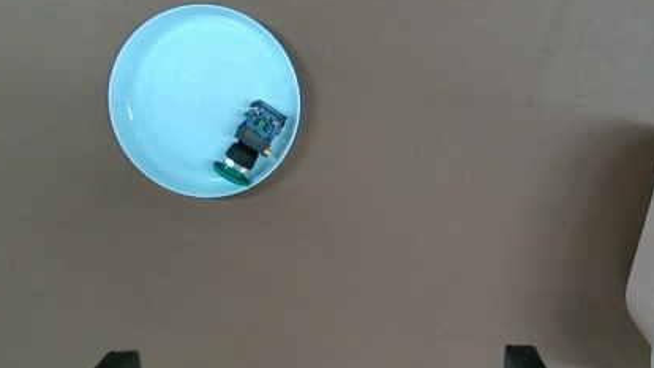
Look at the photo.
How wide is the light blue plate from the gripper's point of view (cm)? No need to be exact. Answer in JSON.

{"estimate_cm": 19}

